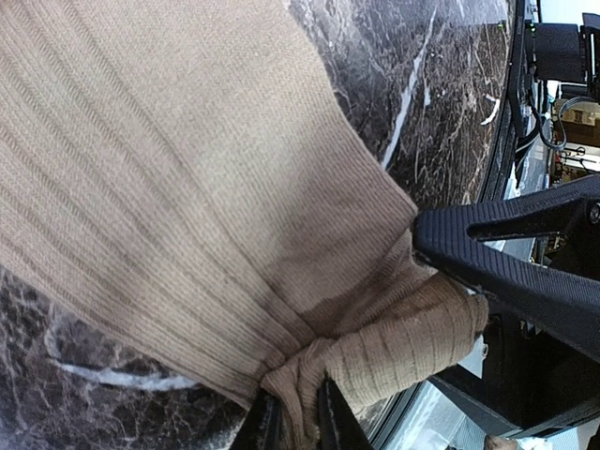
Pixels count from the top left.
Do you think the spot at pixel [500, 22] or the spot at pixel [60, 264] is closer to the camera?
The spot at pixel [60, 264], it seems.
So how far is the spot at pixel [249, 348] from the spot at pixel [60, 264], in cm?
My estimate is 5.4 cm.
How far off is the spot at pixel [416, 344] from whoever took this picture, in cm?
It's roughly 8.4 cm from the lens.
Where along the depth axis is the spot at pixel [144, 327], counting from the camera, in cm?
6.4 cm.
